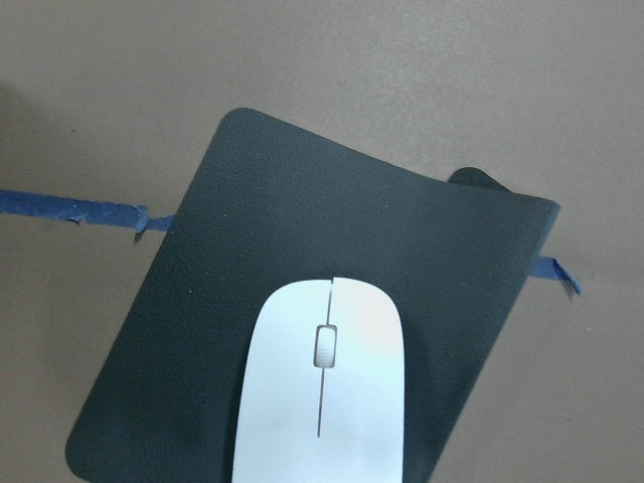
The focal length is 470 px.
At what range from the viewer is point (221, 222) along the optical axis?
0.201 meters

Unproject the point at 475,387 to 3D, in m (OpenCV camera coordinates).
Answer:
(0.064, 0.060, 0.196)

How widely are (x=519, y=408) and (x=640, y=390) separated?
0.056m

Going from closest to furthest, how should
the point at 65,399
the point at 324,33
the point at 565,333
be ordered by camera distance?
the point at 65,399 < the point at 565,333 < the point at 324,33

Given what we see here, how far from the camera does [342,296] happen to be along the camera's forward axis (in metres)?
0.179

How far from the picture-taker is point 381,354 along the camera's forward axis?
17.1 cm

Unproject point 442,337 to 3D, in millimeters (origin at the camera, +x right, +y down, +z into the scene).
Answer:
(50, 39, 197)

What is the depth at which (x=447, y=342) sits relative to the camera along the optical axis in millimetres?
197

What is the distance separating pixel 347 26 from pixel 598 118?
0.130 metres

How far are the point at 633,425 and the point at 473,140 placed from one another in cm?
14.2

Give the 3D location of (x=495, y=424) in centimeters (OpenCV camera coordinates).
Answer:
(7.2, 7.5, 19.4)

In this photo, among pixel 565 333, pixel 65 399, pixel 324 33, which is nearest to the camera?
pixel 65 399

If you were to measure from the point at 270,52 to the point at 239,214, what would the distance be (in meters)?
0.080

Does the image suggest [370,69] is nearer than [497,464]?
No

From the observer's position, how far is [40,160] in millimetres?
200

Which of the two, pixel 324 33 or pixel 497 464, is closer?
pixel 497 464

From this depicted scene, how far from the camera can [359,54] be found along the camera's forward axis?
224 mm

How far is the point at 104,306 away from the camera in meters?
0.190

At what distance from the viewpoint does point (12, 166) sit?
19.9 cm

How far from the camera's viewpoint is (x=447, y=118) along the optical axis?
0.724 feet

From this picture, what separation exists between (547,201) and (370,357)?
0.112 meters

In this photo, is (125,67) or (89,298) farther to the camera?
(125,67)

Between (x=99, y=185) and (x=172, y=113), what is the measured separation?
0.045 metres
